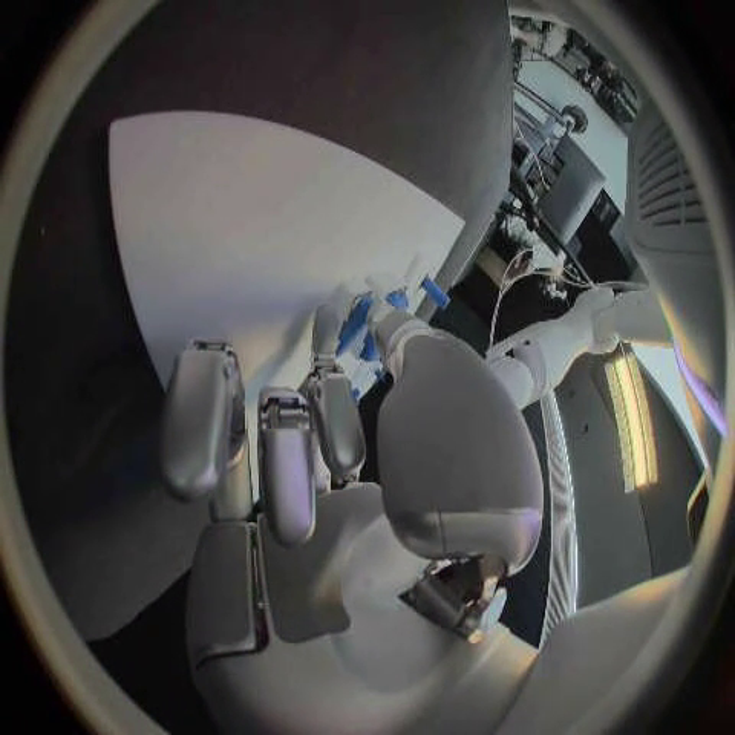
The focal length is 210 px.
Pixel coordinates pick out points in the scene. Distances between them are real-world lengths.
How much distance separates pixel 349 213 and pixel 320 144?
0.129 feet

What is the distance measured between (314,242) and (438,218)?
168mm

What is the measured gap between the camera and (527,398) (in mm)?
294

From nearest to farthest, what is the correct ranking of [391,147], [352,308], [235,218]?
[235,218]
[391,147]
[352,308]

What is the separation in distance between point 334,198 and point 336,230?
0.02m

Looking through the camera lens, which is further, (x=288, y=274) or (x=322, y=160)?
(x=288, y=274)

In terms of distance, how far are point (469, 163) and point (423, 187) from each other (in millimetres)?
101

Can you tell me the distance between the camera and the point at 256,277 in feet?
0.26

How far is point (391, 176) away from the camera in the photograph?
10.3 centimetres

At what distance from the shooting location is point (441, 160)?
0.419 feet

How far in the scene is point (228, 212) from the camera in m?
0.05

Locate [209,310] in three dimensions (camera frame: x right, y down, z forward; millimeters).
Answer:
(-62, -19, 69)

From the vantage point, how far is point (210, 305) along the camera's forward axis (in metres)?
0.07

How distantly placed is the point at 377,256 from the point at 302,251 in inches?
2.89

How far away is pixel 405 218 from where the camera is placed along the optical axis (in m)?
0.14

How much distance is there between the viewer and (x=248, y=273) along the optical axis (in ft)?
0.25

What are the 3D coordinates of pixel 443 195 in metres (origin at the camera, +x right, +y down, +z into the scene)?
(0.081, -0.138, 0.170)

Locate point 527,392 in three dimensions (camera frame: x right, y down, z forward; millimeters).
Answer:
(288, 35, 290)

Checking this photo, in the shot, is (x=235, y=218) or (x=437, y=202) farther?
(x=437, y=202)

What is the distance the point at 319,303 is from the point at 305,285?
2.1cm

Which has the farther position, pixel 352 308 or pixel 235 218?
pixel 352 308

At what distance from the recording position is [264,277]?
0.274 feet

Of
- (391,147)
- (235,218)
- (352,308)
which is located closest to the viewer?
(235,218)
